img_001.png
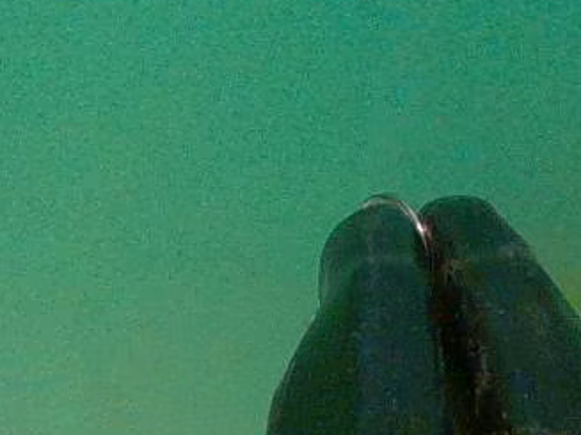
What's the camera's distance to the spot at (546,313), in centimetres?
6.7
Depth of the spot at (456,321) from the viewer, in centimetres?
6.8
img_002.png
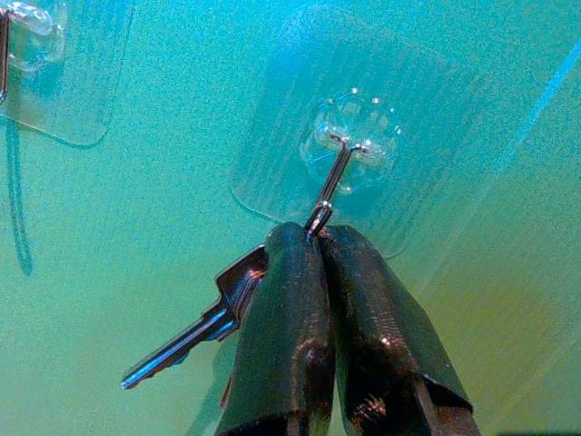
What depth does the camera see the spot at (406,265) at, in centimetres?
11.4
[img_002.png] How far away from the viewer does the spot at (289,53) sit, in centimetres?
9.8
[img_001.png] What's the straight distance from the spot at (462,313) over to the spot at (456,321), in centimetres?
0.1
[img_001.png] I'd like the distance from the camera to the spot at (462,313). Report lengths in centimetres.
6.7
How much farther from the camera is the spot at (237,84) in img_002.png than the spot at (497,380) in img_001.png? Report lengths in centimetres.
4.2
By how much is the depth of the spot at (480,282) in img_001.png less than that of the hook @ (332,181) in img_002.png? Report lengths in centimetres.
3.6
